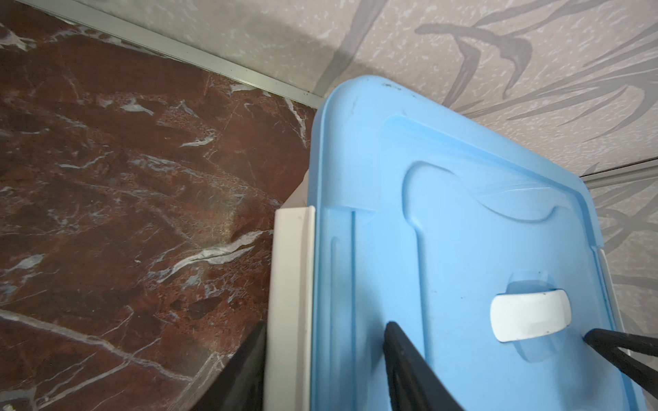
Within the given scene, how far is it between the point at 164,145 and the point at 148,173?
1.20 inches

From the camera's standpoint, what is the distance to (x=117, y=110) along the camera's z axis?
8.45 inches

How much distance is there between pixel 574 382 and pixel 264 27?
1.320ft

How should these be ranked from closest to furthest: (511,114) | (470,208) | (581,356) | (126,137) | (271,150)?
(470,208) → (581,356) → (126,137) → (271,150) → (511,114)

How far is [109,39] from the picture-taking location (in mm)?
223

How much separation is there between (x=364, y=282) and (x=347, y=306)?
0.012 m

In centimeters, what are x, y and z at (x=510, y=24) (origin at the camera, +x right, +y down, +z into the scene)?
(20.5, -19.0, 25.9)

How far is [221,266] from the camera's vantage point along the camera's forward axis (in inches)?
9.05

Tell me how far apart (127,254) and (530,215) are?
332 millimetres

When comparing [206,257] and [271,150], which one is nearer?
[206,257]

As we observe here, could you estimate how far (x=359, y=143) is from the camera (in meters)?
0.105

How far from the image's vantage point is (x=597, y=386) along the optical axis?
0.585 ft

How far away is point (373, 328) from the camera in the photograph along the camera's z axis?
93mm

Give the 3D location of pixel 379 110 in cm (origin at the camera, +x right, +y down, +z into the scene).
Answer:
(2.5, -4.3, 11.5)

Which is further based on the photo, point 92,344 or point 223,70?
point 223,70

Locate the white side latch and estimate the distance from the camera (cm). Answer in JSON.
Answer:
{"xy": [290, 284], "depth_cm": 8.6}

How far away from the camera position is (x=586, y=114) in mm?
413

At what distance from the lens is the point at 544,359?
0.148 metres
